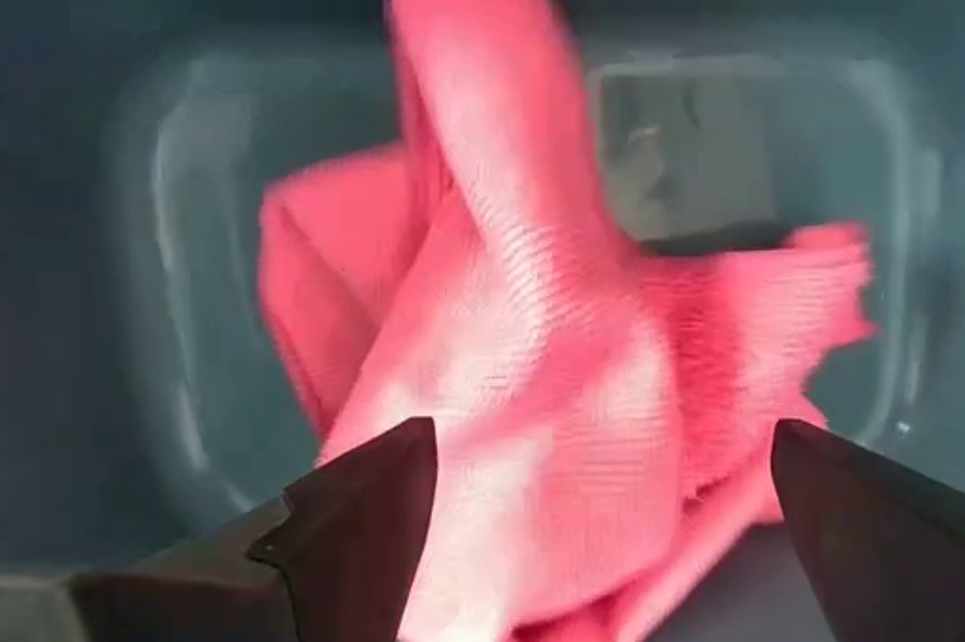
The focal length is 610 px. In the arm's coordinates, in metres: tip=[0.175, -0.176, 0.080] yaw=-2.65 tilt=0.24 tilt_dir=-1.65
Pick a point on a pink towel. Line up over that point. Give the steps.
Pink towel: at (604, 364)
Going straight down, the gripper lands at: (579, 402)
Offset right in the image ~ 0.005 m
Offset up in the image ~ 0.010 m
Image right, in the arm's axes = (cos(yaw), sin(yaw)) = (cos(-2.65), sin(-2.65)) = (-0.882, -0.472)
Image up, in the arm's axes = (-sin(yaw), cos(yaw)) = (0.472, -0.882)
Move = offset right * image right + offset up * image up = 0.005 * (-0.882, -0.472) + 0.010 * (0.472, -0.882) = (0.000, -0.011) m
Goal = tip + move = (0.175, -0.176) + (0.000, -0.011) = (0.175, -0.187) m
Distance to move = sqrt(0.000**2 + (-0.011)**2) = 0.011 m
Lined up before the move (within 0.02 m)? 0.011 < 0.02, so yes
